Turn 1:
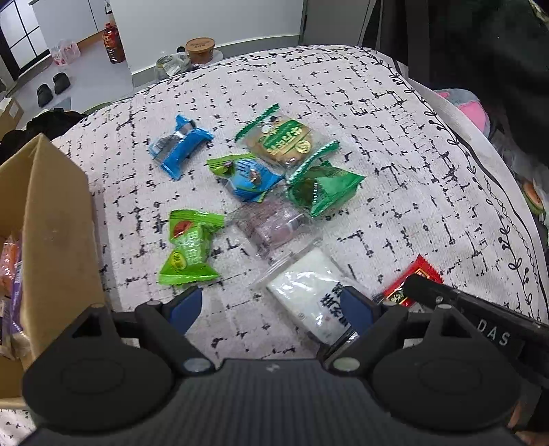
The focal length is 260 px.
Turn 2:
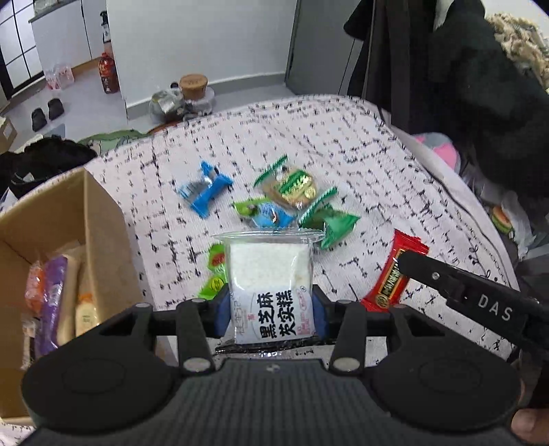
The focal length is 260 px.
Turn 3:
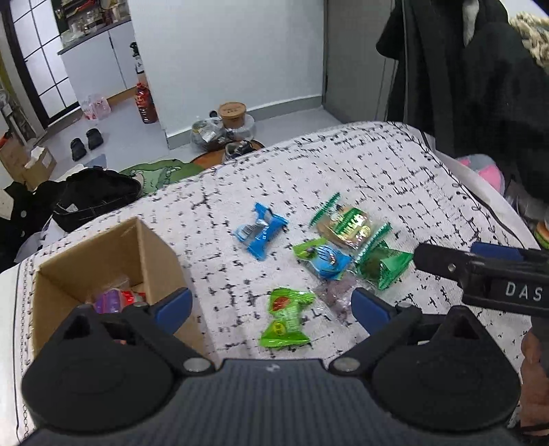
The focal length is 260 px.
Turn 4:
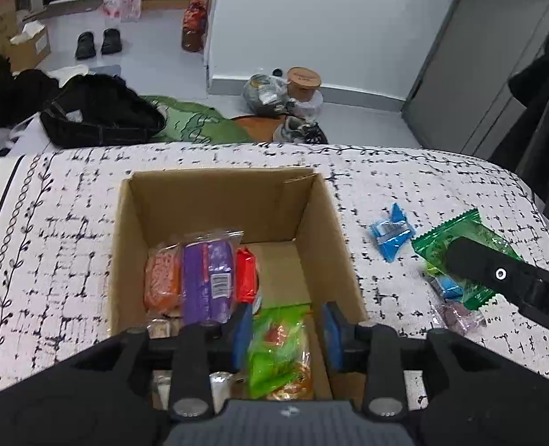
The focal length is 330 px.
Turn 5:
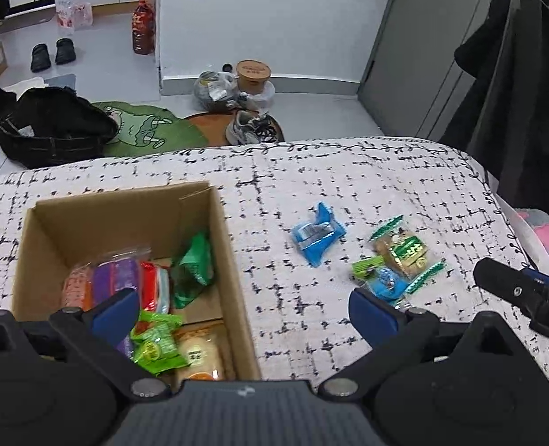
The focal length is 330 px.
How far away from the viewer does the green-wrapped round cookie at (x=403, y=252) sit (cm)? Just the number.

33.2

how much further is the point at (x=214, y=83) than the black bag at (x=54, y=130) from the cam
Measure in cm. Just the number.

31.8

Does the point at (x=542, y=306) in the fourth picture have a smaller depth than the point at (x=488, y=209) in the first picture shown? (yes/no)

Yes

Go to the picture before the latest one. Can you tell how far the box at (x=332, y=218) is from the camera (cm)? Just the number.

24.2

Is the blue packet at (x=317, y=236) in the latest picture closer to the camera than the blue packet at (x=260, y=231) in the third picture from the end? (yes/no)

No

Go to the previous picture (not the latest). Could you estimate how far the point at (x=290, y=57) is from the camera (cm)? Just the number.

125.1

